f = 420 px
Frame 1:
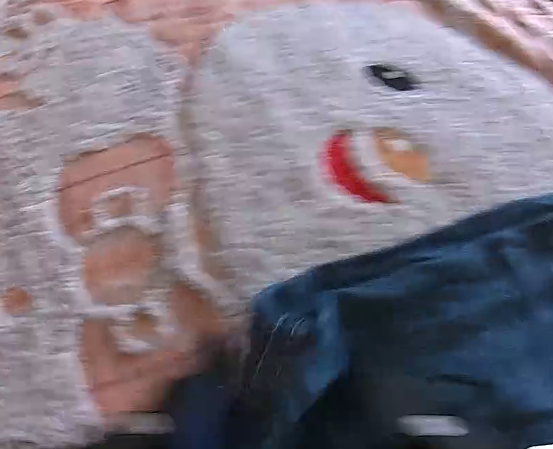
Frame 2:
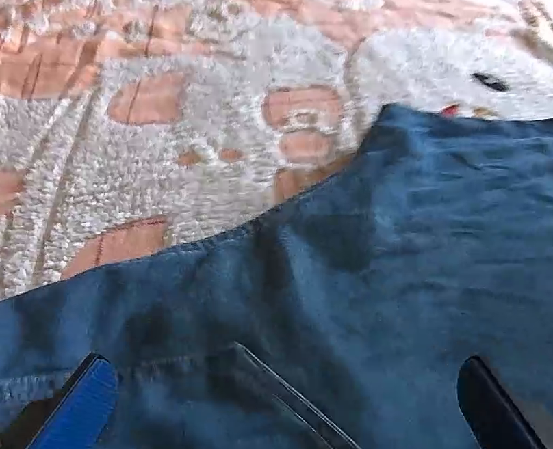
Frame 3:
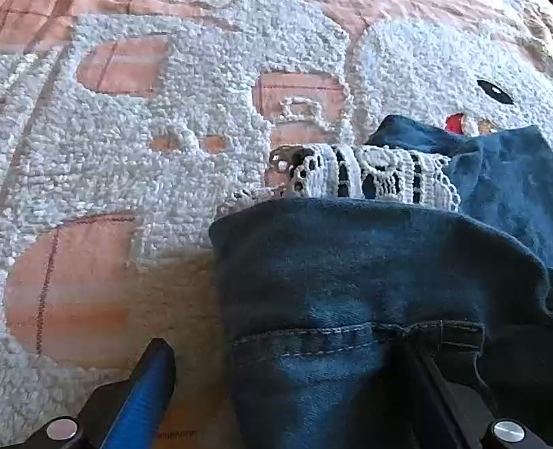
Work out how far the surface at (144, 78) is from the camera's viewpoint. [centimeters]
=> 19.3 cm.
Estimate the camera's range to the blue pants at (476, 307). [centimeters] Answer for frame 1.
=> 12.6 cm.
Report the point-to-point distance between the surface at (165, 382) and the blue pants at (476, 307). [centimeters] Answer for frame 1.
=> 10.0 cm.
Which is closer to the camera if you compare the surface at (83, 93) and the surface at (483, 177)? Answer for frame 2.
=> The surface at (483, 177).
